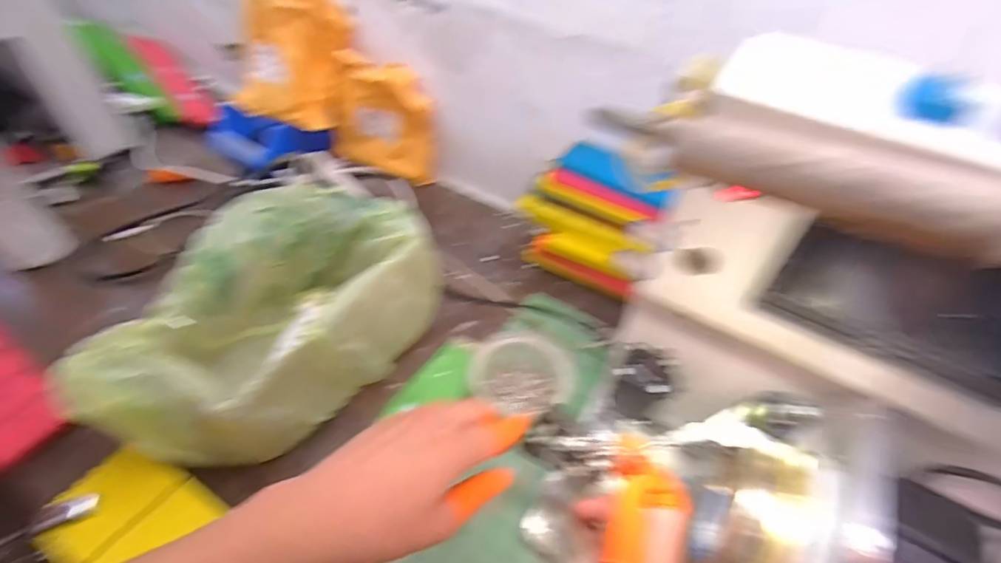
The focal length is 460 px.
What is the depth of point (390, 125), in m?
0.689
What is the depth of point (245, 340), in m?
0.406
